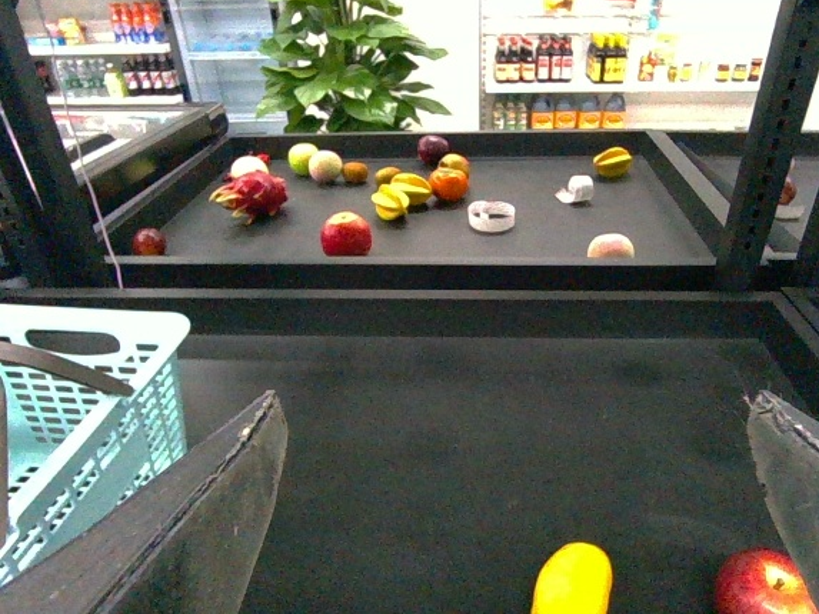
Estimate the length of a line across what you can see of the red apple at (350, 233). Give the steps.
Actual size ≈ 9.0 cm
Edge pixels: (320, 233), (370, 233)
Size in pixels = 370 − 320 = 50 px
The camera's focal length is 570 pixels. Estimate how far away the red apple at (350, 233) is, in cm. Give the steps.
Depth = focal length × actual size ÷ size in pixels = 570 × 9.0 ÷ 50 = 102.6 cm
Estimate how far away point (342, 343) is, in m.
0.84
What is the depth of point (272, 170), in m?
1.47
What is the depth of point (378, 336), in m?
0.85
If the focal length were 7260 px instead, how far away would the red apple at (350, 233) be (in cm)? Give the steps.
Depth = focal length × actual size ÷ size in pixels = 7260 × 9.0 ÷ 50 = 1306.8 cm
